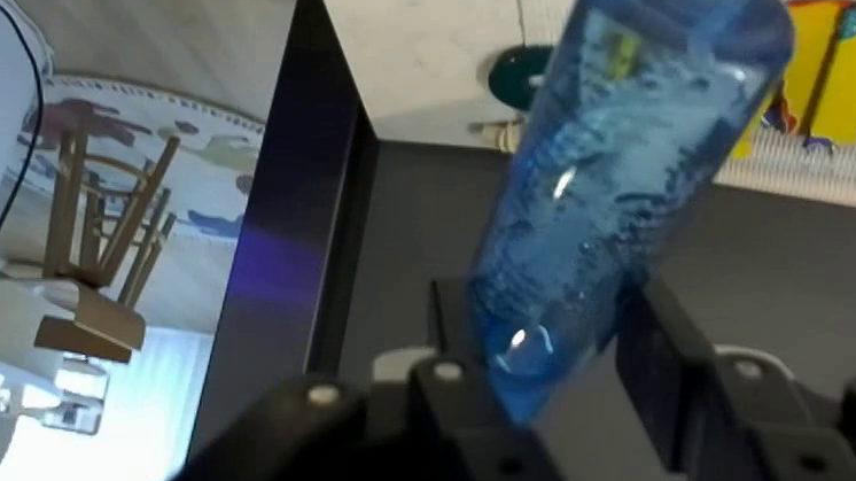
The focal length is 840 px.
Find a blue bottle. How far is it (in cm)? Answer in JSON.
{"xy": [672, 54], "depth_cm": 12.1}
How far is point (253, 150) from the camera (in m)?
2.859
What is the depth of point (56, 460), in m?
4.122
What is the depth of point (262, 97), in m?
2.492
